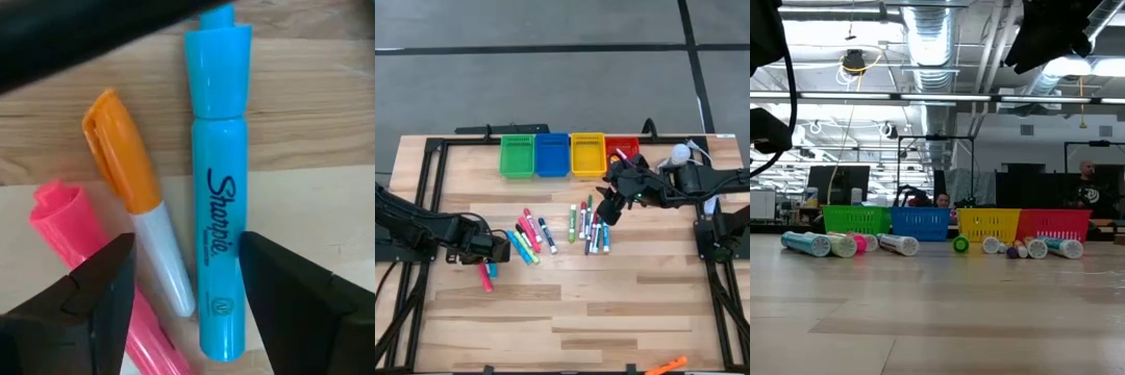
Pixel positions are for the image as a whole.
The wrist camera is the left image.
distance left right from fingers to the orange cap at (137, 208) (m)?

0.017 meters to the left

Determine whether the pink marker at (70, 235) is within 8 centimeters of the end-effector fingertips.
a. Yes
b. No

a.

